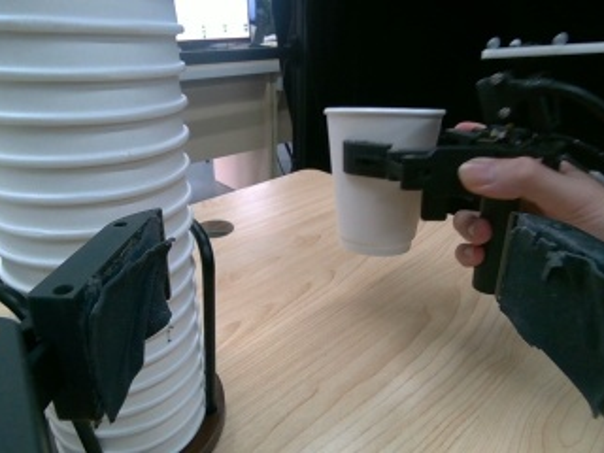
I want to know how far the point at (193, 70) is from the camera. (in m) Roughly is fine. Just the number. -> 1.66
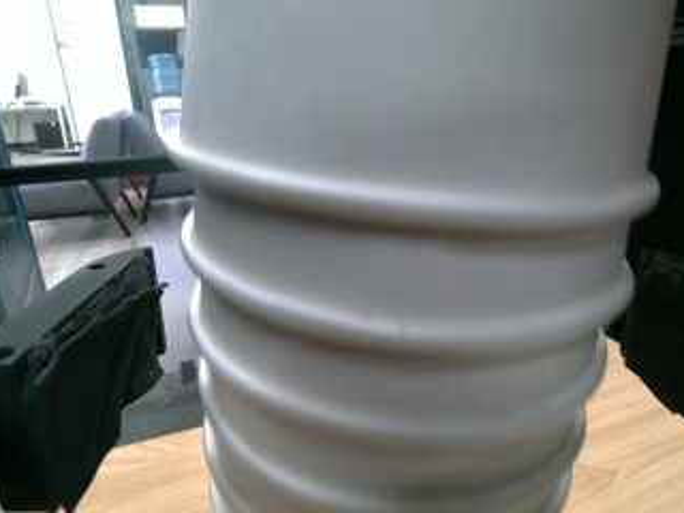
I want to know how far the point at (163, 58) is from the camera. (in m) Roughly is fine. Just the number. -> 4.38
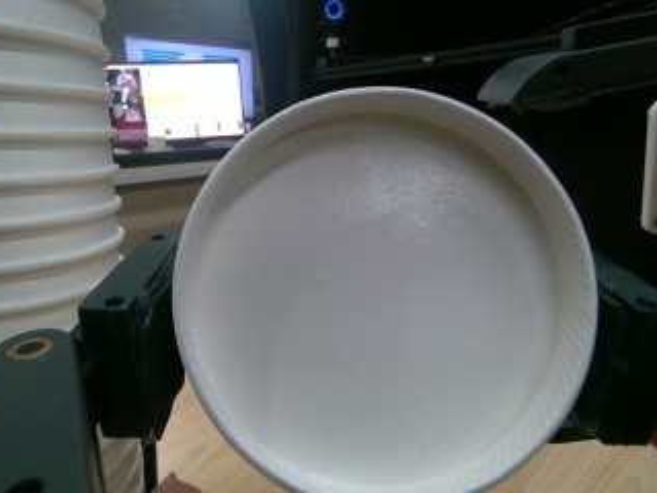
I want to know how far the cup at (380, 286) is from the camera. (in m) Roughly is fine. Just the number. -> 0.08
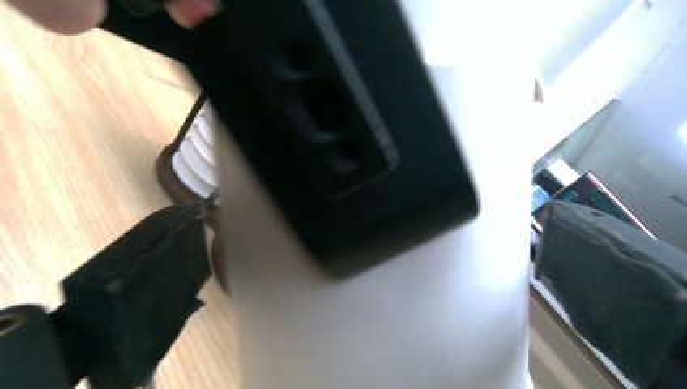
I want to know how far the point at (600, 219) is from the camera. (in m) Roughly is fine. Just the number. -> 0.08
